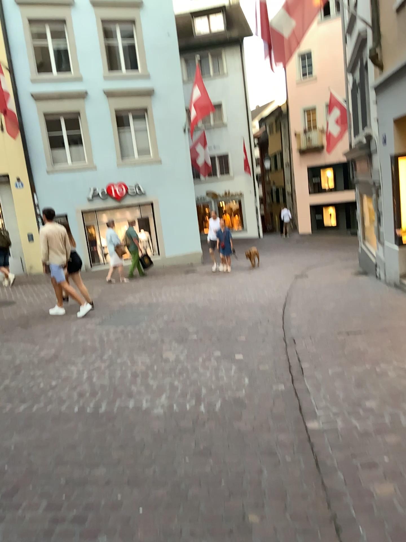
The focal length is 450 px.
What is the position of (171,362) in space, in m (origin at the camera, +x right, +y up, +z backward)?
(-0.31, -0.97, -4.53)

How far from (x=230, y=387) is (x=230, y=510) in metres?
1.61

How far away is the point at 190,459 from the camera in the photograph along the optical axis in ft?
8.76

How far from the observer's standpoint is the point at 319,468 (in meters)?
2.50

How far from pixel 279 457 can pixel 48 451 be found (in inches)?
56.9

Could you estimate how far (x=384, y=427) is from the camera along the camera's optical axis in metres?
2.87

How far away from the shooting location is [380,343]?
461cm

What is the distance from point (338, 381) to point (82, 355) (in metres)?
2.65

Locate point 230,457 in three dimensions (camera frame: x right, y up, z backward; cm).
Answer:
(17, -114, -267)

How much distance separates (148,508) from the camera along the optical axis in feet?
7.31

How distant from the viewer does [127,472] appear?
2566mm

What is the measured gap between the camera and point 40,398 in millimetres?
3725

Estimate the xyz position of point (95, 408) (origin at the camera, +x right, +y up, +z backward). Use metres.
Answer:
(-0.82, -1.10, -3.46)

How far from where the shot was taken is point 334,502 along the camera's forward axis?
220cm

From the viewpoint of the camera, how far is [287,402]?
3.42 m
